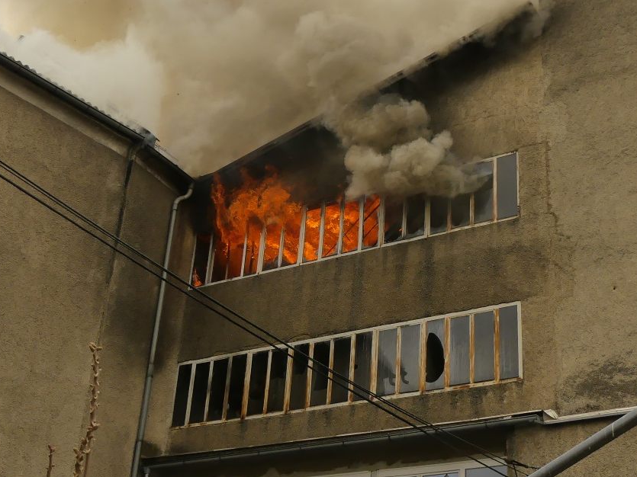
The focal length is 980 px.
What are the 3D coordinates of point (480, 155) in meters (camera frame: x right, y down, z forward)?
(2.57, -1.33, 15.64)

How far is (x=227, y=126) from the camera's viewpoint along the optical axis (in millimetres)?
19484

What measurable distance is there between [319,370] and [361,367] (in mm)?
753

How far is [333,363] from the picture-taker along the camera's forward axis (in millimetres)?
15592

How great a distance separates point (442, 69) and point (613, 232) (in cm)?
446

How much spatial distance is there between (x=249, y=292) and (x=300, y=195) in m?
1.97

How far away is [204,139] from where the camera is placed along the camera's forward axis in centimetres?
1940

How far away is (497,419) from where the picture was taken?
1317cm

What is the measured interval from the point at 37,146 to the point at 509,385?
8317mm

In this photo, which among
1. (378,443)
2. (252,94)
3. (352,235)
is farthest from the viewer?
(252,94)

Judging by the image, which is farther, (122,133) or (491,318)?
(122,133)

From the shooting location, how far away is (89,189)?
54.5 feet

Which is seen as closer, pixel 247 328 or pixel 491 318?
pixel 491 318

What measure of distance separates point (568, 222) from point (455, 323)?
2.21 m

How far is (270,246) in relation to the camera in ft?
57.7

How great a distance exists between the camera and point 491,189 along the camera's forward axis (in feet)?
50.2

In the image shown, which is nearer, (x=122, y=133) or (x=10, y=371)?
(x=10, y=371)

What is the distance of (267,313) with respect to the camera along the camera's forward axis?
16.8 m

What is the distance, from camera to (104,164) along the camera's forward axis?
17034 millimetres

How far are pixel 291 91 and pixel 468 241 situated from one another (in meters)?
5.66

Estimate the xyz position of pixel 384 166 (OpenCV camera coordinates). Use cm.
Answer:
(109, -118, 1616)

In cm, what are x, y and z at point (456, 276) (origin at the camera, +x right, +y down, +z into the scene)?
(208, 57, 1491)

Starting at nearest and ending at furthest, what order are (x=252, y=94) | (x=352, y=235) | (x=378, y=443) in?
(x=378, y=443) < (x=352, y=235) < (x=252, y=94)
